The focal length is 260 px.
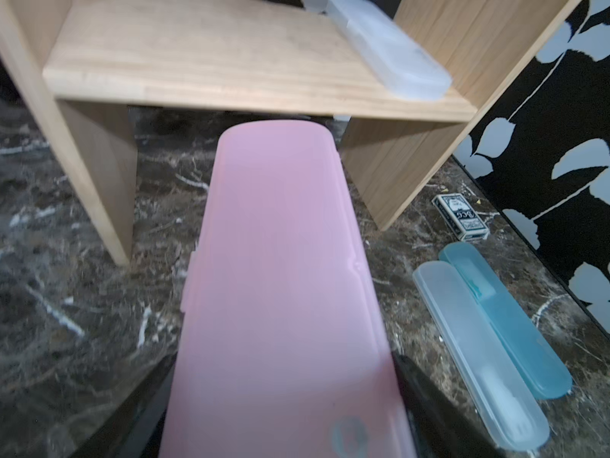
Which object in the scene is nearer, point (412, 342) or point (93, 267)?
point (93, 267)

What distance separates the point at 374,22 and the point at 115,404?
1.510ft

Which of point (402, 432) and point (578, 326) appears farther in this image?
point (578, 326)

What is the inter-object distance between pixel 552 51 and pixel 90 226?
87.9 centimetres

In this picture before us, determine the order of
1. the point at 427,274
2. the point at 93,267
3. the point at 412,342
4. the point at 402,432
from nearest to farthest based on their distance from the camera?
the point at 402,432
the point at 93,267
the point at 412,342
the point at 427,274

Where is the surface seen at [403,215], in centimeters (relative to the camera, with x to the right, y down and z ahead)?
(18.1, -2.4, 48.3)

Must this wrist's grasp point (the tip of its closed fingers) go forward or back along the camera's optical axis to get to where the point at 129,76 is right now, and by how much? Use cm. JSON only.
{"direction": "forward", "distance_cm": 5.7}

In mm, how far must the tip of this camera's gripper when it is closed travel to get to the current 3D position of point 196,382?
34

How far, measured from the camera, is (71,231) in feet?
0.97

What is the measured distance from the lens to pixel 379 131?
1.370 ft

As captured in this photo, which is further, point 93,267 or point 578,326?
point 578,326

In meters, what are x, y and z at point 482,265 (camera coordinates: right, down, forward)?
(0.292, 0.056, 0.442)

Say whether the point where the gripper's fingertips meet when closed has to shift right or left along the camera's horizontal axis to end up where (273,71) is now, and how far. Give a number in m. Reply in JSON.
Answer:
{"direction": "left", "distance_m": 0.022}

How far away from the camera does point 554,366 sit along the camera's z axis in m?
0.37

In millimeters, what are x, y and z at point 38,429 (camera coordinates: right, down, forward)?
(-219, 154, 203)

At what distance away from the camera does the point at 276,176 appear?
120mm

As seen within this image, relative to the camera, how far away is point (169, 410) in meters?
0.07

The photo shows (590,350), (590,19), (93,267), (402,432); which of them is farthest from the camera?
(590,19)

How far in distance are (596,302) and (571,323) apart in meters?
0.14

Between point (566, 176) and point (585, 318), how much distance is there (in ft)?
0.86

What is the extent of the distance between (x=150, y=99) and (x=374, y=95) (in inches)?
7.25

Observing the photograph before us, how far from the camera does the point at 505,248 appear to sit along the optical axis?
20.14 inches

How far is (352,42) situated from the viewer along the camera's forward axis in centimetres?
29.5

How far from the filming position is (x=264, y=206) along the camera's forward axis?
0.11 meters

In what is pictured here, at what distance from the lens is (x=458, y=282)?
0.40m

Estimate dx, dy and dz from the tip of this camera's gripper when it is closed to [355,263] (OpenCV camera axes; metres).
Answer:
(0.023, -0.036, 0.001)

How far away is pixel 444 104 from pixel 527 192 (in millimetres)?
496
